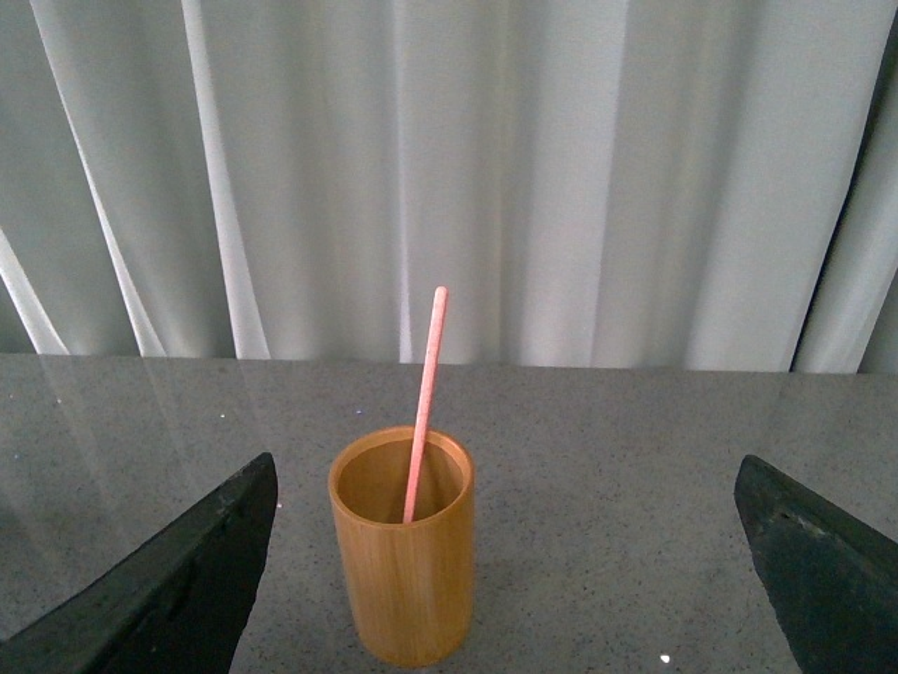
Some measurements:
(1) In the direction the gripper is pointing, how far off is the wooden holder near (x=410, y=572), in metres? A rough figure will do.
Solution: About 0.12 m.
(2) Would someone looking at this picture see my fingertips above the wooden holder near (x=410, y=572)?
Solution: Yes.
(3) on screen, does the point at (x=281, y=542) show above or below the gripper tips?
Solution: The point at (x=281, y=542) appears below the gripper tips in the image.
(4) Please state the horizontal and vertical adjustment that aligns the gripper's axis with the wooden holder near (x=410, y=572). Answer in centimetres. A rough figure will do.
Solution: It's 3 cm to the left and 19 cm down.
